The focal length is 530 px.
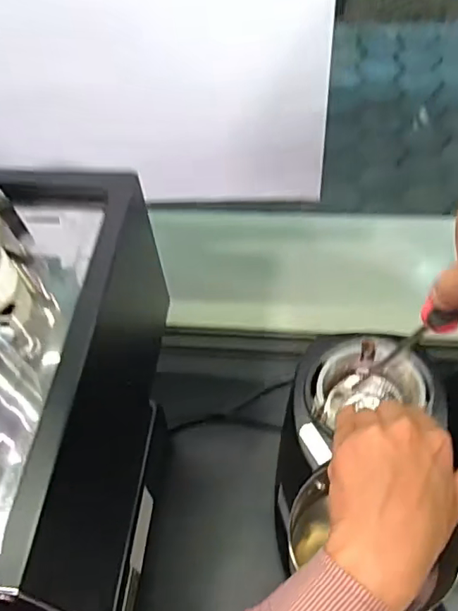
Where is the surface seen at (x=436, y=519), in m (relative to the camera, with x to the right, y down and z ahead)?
(0.128, 0.131, 0.300)

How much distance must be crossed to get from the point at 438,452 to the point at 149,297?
0.923 feet

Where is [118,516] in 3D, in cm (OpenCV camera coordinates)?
(-11.0, 21.0, 49.4)

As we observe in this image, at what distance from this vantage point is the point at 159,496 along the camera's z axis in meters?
0.627

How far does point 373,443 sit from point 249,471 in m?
0.389

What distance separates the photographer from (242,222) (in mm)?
822

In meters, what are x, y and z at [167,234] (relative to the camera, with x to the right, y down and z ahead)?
(-0.084, -0.084, 0.783)

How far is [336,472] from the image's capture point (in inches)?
12.90

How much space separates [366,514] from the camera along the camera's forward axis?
0.294m

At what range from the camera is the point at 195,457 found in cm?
66.9

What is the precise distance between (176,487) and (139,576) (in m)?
0.123

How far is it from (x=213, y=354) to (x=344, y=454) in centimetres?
50.3

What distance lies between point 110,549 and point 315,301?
50.8 cm

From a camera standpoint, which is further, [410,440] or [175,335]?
[175,335]

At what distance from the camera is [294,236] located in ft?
2.758

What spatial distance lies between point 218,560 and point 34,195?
0.451 meters

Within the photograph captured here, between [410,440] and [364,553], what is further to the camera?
[410,440]

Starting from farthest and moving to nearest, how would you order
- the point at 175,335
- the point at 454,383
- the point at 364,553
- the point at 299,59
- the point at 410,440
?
the point at 175,335 > the point at 454,383 > the point at 299,59 > the point at 410,440 > the point at 364,553

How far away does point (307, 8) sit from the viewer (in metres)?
0.469

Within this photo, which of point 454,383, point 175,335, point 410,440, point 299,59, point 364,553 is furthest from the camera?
point 175,335

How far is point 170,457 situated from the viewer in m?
0.661

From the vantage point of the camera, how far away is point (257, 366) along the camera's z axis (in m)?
0.840
